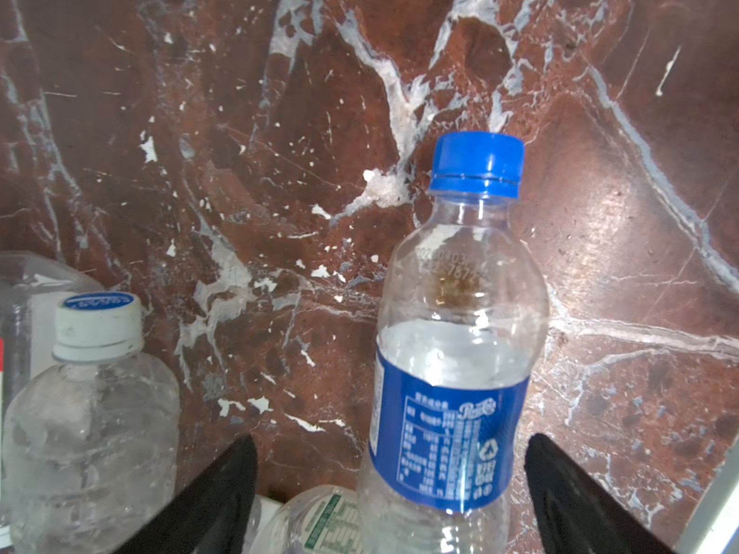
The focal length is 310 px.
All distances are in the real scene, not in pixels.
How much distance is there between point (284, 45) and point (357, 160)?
59 mm

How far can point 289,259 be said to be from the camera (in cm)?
16.4

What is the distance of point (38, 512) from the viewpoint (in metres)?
0.147

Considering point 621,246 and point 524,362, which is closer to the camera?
point 524,362

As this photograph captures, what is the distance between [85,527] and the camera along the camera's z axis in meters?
0.150

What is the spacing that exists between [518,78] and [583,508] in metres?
0.138

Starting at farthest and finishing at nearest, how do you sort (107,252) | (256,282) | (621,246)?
1. (107,252)
2. (256,282)
3. (621,246)

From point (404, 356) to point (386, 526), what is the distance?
0.066 m

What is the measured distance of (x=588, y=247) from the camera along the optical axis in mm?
127

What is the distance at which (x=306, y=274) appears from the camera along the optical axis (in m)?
0.163

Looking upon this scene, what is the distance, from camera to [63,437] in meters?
0.141

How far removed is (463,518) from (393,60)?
0.559ft

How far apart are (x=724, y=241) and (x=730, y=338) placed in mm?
39

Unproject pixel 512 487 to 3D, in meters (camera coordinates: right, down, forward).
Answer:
(0.073, 0.100, 0.154)

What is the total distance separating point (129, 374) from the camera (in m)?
0.159

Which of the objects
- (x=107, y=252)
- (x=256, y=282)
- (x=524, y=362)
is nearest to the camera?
(x=524, y=362)

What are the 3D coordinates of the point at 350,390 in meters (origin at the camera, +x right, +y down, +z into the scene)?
(-0.009, 0.056, 0.167)

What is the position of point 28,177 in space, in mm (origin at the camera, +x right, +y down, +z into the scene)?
(-197, -54, 197)

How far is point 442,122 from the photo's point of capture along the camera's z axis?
0.135 m

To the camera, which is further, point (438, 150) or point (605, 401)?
point (605, 401)

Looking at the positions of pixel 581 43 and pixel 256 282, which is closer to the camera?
pixel 581 43

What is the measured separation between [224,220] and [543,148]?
0.156m

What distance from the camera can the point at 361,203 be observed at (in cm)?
15.0
